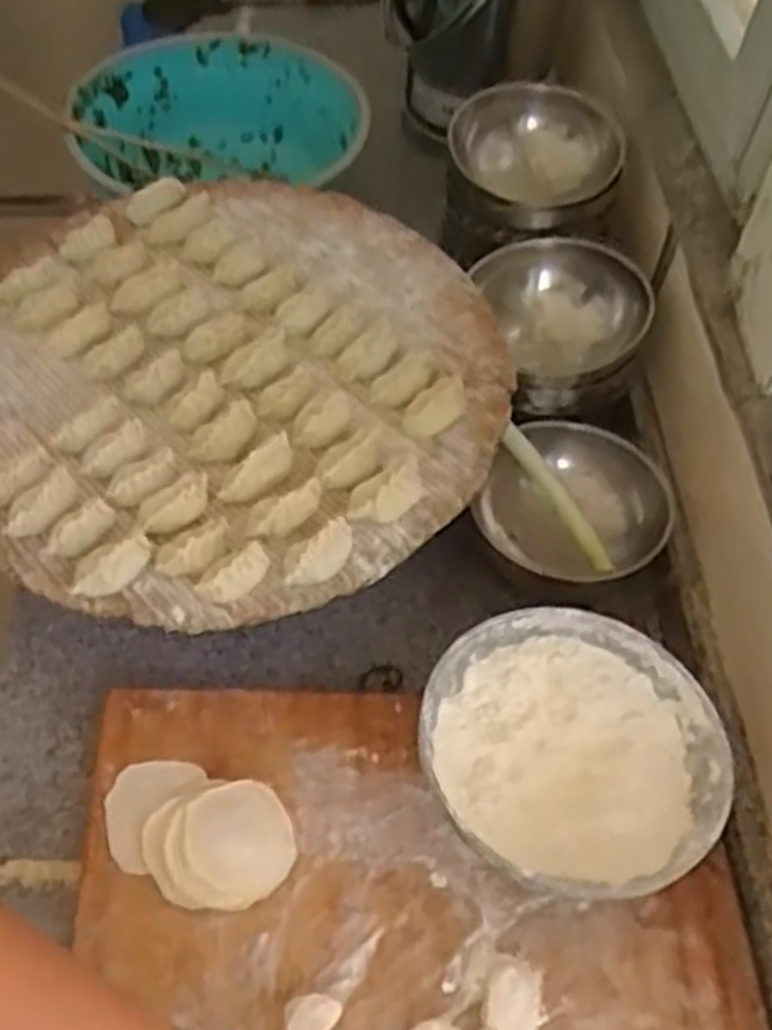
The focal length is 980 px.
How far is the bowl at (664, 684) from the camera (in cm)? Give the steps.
Edges: (418, 753), (732, 753)
Real size ≈ 19.0 cm
Size in pixels = 732 - 418 = 314 px
Depth = focal length × real size / size in pixels = 980 × 19.0 / 314 = 59.3 cm
